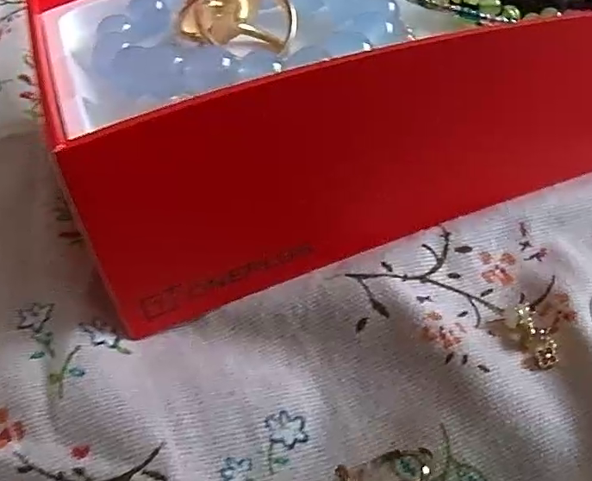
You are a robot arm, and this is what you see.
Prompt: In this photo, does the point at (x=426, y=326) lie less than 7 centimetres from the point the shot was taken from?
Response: No

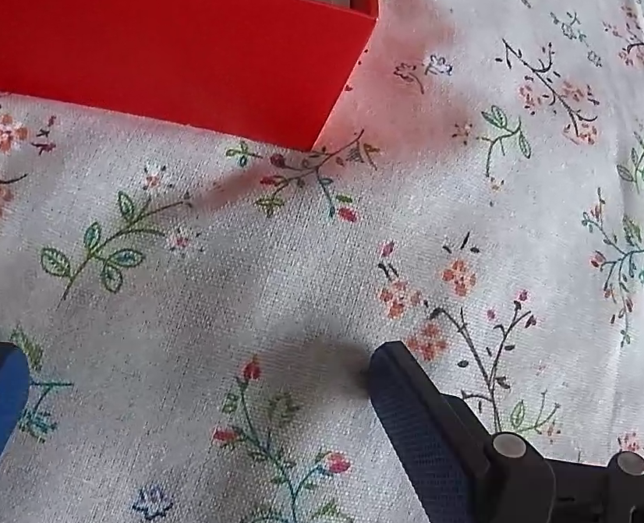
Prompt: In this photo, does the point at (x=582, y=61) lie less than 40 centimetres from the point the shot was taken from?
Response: Yes

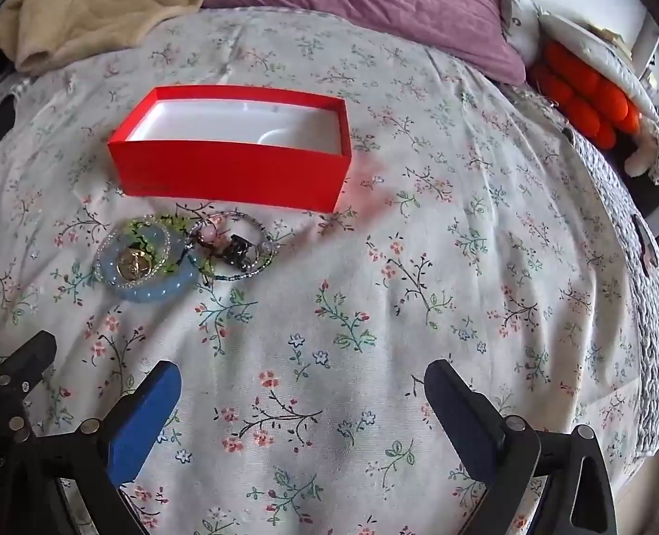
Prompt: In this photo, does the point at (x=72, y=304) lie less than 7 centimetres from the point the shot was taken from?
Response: No

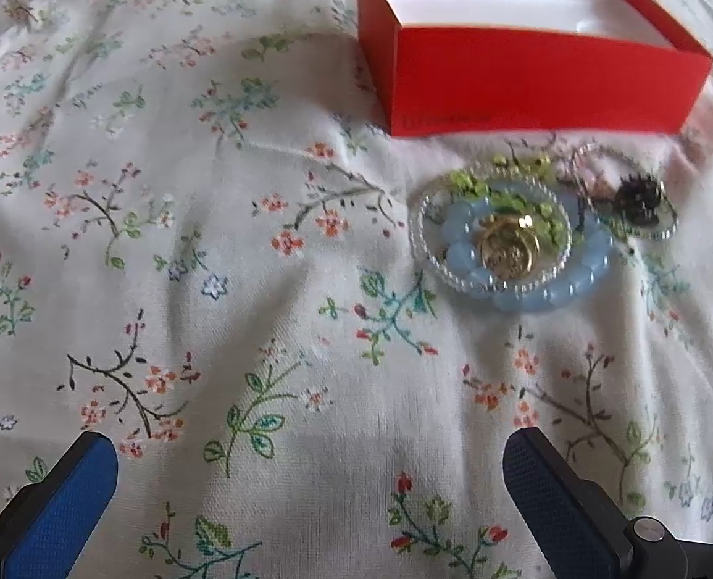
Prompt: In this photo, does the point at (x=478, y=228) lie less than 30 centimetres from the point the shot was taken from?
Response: Yes

